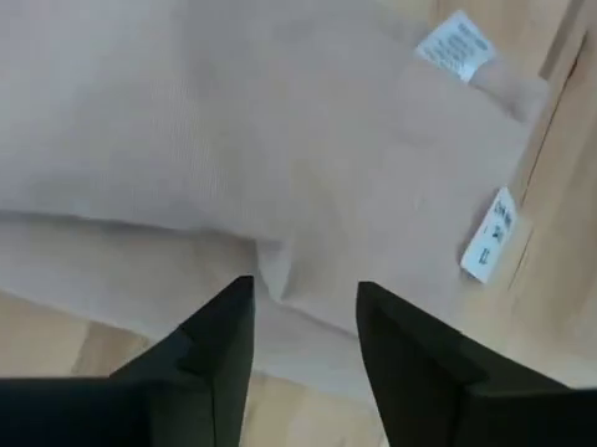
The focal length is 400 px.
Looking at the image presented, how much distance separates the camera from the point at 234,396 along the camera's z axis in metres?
0.073

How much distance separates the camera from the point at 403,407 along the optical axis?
7.9cm

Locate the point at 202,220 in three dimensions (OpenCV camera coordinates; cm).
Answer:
(-3.4, -0.1, 14.0)

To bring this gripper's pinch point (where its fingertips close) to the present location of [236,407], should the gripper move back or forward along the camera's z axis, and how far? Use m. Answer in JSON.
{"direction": "back", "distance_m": 0.032}

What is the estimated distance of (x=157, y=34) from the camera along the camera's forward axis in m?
0.131

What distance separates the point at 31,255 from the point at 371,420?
0.494 feet

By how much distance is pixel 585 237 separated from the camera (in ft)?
0.724

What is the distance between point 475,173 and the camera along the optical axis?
19.0cm

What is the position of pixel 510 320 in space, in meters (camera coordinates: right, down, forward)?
(0.104, 0.048, 0.205)

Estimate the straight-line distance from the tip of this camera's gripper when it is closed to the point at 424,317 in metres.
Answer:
0.035

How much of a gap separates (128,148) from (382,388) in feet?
0.342

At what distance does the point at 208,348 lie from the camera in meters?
0.065

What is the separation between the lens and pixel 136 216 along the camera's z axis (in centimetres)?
13.2

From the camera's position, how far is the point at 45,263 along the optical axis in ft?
0.405

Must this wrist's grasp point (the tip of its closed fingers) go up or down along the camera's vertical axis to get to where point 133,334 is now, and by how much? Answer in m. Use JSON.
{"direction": "down", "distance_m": 0.020}

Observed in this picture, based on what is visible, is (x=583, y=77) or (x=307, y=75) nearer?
(x=307, y=75)

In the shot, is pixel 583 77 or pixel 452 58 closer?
pixel 452 58

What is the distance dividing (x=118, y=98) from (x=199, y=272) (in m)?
0.065

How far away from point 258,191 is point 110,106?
0.058 meters

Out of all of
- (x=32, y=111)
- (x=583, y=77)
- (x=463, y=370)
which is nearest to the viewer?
(x=463, y=370)

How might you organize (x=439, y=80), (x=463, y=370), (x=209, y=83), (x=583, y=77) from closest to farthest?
(x=463, y=370) → (x=209, y=83) → (x=439, y=80) → (x=583, y=77)

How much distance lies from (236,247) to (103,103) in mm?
66

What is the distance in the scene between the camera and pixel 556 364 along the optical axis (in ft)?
0.723

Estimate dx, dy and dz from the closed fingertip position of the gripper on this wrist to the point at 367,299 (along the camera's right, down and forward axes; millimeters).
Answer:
(14, -1, -13)

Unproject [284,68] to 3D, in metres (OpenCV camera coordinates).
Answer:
(-0.006, -0.058, 0.150)

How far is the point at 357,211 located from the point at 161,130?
82 mm
